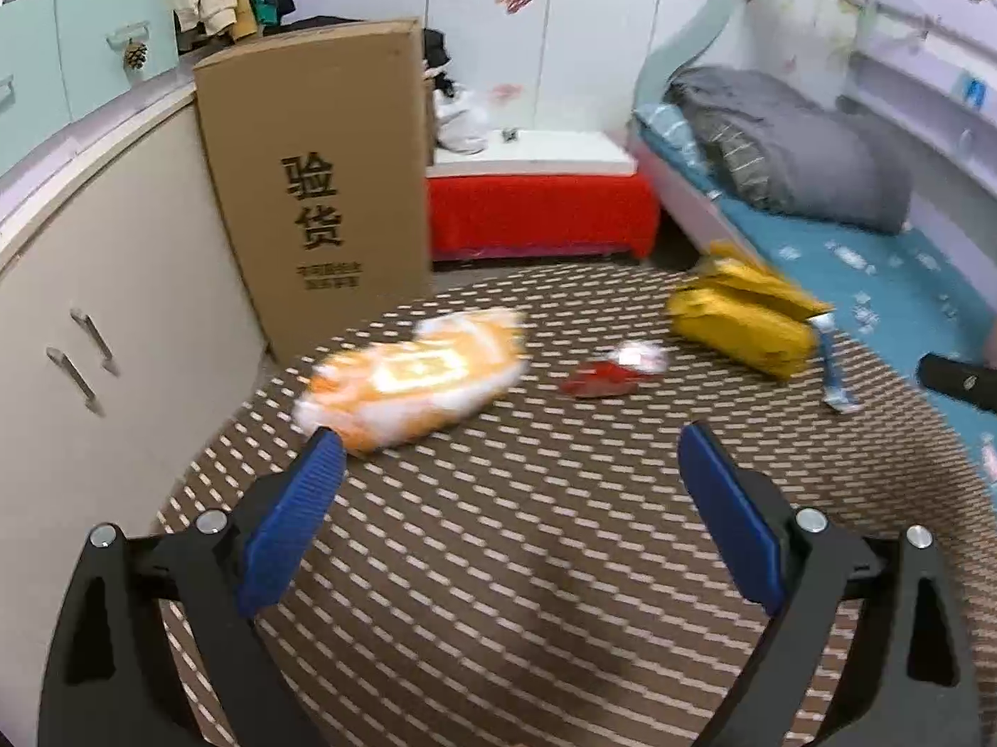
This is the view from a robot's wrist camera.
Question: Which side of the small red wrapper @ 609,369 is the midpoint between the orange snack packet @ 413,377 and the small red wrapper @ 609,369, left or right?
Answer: left

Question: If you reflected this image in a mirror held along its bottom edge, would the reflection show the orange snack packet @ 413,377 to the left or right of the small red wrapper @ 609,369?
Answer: left

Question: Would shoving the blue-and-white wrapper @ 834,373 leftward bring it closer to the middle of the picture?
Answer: yes

